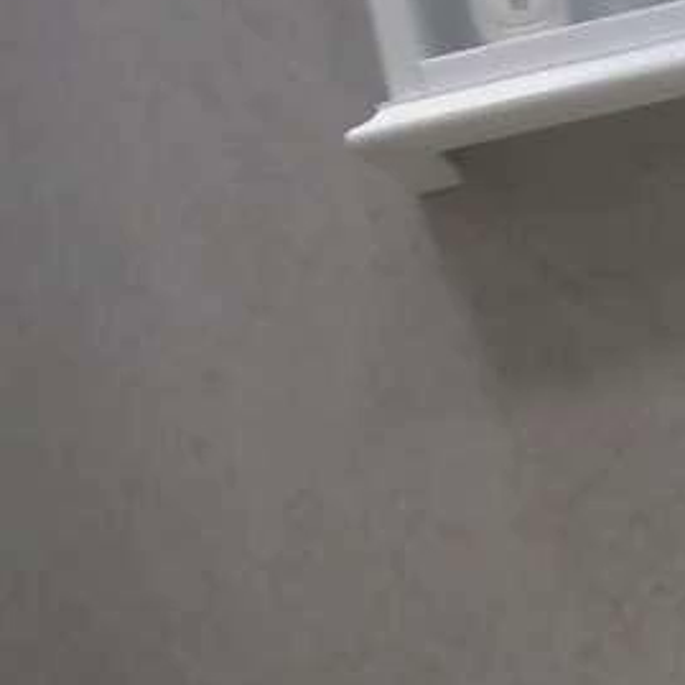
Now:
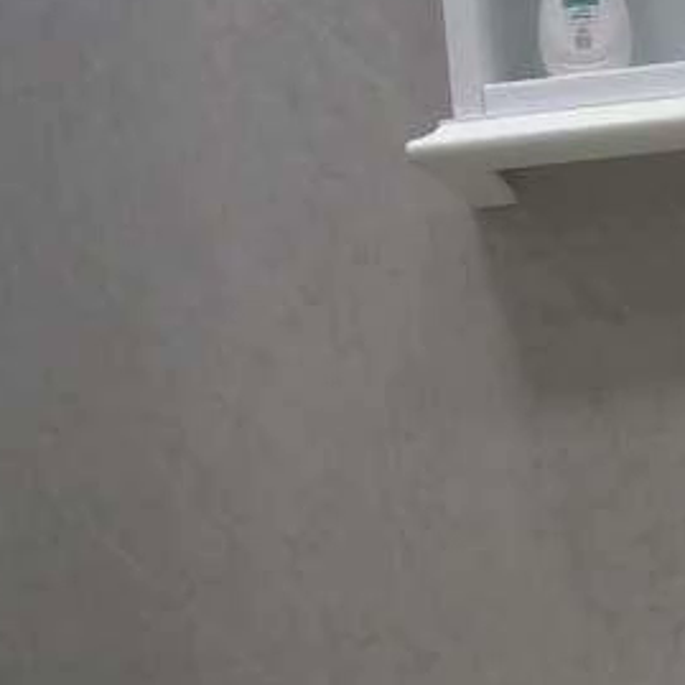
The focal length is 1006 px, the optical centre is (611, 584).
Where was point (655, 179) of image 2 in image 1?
[606, 142]
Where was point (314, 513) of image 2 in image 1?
[292, 533]
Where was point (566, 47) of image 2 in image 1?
[501, 10]
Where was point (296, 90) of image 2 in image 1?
[213, 89]
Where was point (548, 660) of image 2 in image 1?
[556, 654]
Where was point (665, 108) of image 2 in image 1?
[618, 65]
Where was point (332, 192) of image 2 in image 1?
[266, 194]
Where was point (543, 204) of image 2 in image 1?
[492, 182]
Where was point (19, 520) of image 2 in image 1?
out of view
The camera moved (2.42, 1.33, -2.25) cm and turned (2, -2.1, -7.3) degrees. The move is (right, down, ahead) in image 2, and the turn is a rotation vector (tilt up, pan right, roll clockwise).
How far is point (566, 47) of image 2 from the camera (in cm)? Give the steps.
Same point in image 1: (501, 10)
Lens distortion: too large to triangulate
Estimated depth ≈ 53.5 cm
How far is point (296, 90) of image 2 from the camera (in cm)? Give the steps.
Same point in image 1: (213, 89)
Lens distortion: small
With the camera's turn undone = (213, 89) rotated by (-2, 2.1, 7.3) degrees = (323, 95)
Shift in x = 323 - 296 = 27 px
Pixels from centre = 323 - 611 = -288 px
Depth = (focal length · move right - pixels from centre · move ahead) / shift = (1006 · 2.42 - (-288) · (-2.25)) / 27 = (2434.52 - 648) / 27 = 1786.52 / 27 = 66.2 cm
